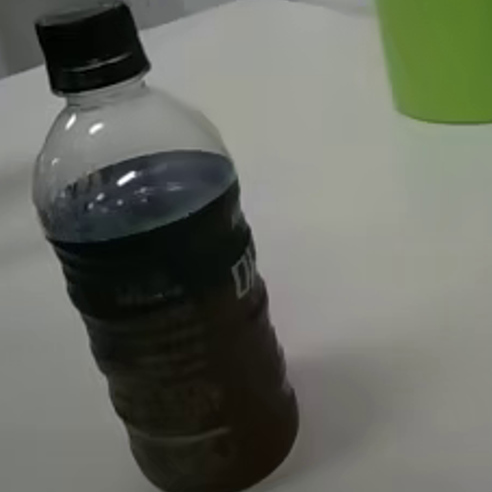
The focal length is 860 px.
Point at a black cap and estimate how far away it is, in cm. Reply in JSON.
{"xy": [96, 46], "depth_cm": 25.6}
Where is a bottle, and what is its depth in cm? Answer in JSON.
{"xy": [146, 219], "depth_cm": 26.9}
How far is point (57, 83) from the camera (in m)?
0.26
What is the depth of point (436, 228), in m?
0.49
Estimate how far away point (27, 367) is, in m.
0.44
